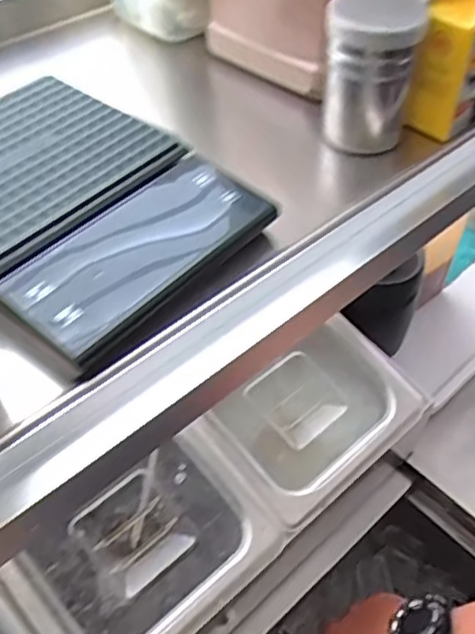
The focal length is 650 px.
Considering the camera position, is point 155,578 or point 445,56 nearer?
point 445,56

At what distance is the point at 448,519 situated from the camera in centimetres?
63.9

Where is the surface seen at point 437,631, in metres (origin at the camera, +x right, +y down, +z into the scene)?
(0.141, 0.221, 0.451)

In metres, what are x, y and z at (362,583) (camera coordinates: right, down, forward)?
(0.141, 0.299, 0.724)

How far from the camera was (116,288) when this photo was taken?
0.284 metres

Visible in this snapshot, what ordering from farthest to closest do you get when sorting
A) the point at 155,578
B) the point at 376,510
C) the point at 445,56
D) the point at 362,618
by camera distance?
the point at 376,510 > the point at 362,618 > the point at 155,578 > the point at 445,56

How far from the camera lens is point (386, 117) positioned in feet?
1.246

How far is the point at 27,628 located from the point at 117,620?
5.9cm

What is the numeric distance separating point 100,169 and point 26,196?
0.039 metres

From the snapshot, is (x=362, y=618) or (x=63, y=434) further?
(x=362, y=618)

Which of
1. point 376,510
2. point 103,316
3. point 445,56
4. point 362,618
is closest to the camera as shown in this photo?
point 103,316

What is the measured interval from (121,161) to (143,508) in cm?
28.5

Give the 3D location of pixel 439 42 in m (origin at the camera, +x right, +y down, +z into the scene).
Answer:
(0.110, -0.149, 0.353)

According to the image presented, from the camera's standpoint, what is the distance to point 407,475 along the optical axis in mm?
653

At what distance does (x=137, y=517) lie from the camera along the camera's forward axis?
504 mm

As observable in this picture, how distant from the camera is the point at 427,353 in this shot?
747 mm

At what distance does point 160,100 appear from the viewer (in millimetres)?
511

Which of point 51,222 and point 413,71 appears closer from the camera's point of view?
point 51,222

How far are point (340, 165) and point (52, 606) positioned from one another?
35.1 centimetres

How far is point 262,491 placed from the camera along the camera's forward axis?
0.509 m

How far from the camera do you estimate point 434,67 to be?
366 mm

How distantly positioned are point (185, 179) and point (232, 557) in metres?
0.293

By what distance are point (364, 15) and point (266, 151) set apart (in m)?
0.150
